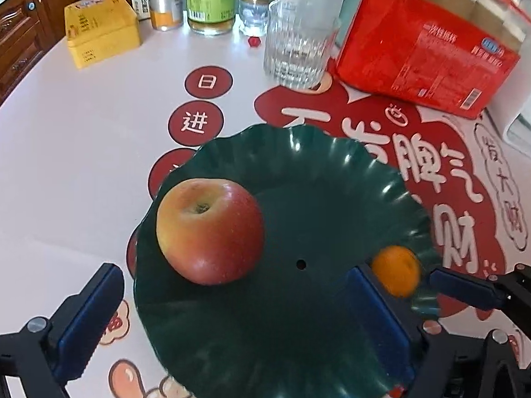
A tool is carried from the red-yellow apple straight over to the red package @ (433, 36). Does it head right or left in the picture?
right
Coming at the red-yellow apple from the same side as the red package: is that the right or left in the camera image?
right
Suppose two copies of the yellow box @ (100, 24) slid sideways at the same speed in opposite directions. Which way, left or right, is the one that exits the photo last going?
right
